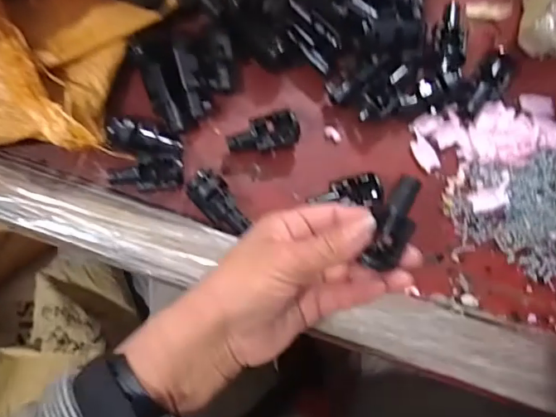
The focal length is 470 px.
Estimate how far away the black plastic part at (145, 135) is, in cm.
34.4
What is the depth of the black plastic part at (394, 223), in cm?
25.8
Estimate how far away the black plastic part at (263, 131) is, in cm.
35.4
